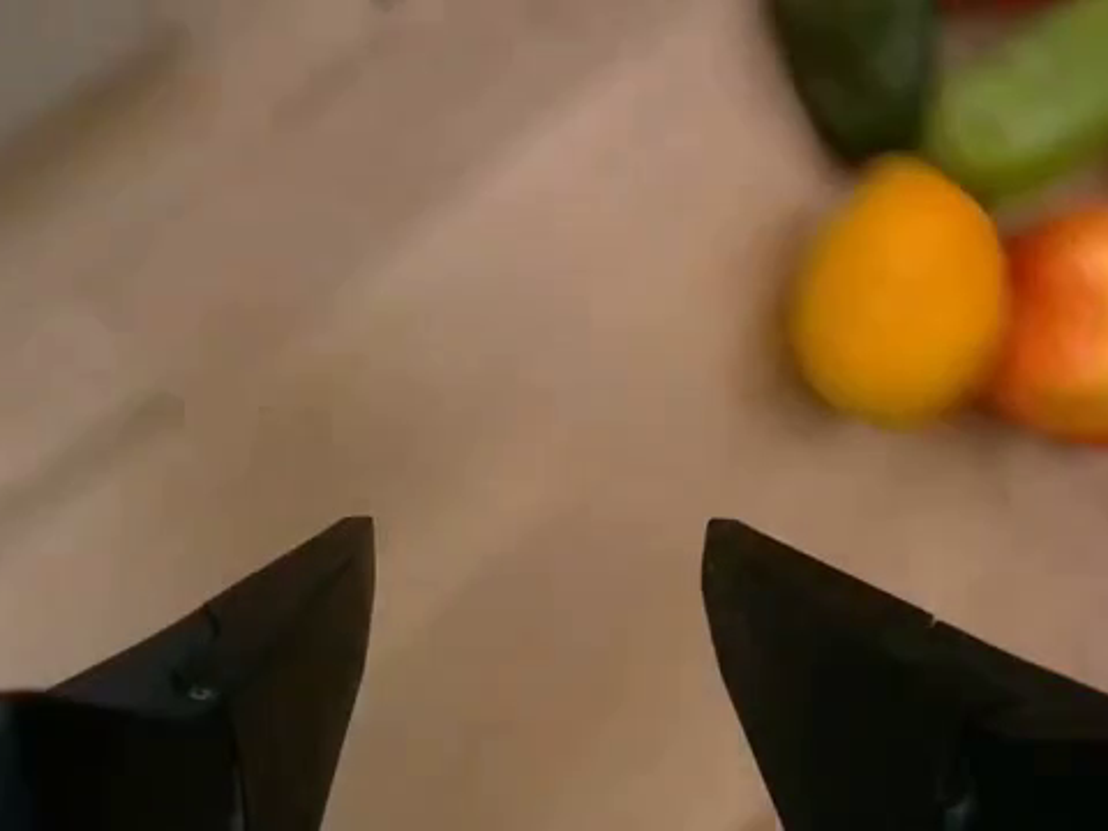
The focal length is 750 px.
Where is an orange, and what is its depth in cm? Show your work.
Location: (896, 292)
Edges: (830, 404), (978, 204)
Apparent span = √((978 - 830)² + (404 - 204)²) = 249 px
Physical span ≈ 8.1 cm
Distance = focal length × physical span / apparent span = 750 × 8.1 / 249 = 24.4 cm
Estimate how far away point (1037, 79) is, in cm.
23.6
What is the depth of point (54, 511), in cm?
20.6
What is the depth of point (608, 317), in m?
0.245
